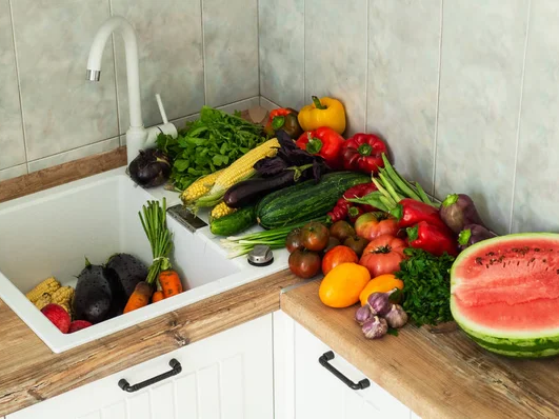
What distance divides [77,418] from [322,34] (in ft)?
3.85

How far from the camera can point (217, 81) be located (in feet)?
9.04

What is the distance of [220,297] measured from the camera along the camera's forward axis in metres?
2.07

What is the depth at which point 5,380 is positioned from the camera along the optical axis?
71.7 inches

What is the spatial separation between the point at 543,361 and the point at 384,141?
794 millimetres

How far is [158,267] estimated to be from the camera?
238cm

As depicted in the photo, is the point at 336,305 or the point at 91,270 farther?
the point at 91,270

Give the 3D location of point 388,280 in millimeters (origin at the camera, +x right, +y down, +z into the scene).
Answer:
(225, 146, 1975)

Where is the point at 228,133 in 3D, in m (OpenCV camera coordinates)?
(-0.13, -0.20, 2.51)

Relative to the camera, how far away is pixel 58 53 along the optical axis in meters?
2.45

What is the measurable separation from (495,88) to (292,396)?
2.75 feet

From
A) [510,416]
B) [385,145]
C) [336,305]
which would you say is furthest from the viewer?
[385,145]

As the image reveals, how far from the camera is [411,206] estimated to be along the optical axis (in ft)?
6.83

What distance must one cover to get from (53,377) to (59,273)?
77 cm

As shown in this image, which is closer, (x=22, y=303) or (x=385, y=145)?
(x=22, y=303)

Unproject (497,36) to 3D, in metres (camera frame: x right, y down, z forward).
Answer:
(0.45, -0.36, 2.00)

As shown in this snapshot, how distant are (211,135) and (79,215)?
420 millimetres

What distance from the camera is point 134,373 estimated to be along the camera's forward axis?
1975 mm

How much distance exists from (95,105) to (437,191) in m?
0.93

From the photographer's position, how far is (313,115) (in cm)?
249

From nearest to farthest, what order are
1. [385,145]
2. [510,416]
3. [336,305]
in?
[510,416], [336,305], [385,145]

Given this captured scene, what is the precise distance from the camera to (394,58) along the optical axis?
2.30 meters
